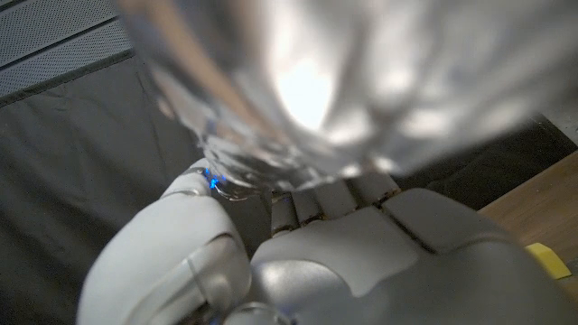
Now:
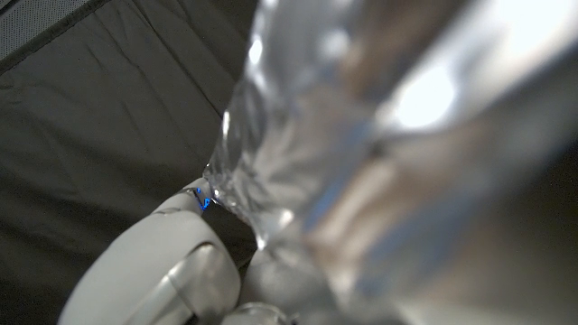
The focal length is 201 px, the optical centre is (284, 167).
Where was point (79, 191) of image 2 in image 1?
[87, 199]
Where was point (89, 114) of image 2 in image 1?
[120, 129]
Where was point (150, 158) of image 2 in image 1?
[164, 179]
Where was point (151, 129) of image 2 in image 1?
[172, 152]
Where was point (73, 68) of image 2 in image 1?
[119, 89]
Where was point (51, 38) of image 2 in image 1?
[109, 63]
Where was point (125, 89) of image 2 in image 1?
[158, 114]
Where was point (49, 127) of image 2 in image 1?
[80, 134]
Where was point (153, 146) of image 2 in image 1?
[170, 168]
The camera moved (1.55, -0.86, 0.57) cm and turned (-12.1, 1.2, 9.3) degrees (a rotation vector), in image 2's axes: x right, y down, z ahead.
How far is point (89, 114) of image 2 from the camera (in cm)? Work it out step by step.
Same point in image 1: (120, 129)
Lens distortion: small
Without the rotation = (120, 129) rotated by (12.1, -1.2, -9.3) degrees = (96, 112)
Disparity in x = 96 − 89 = 7 px, too small to triangulate
Depth by eye ≈ 51.9 cm
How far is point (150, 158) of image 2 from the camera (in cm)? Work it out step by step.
Same point in image 1: (164, 179)
Lens distortion: small
Without the rotation = (164, 179) rotated by (12.1, -1.2, -9.3) degrees = (158, 156)
Disparity in x = 158 − 150 = 8 px, too small to triangulate
Depth by eye ≈ 51.5 cm
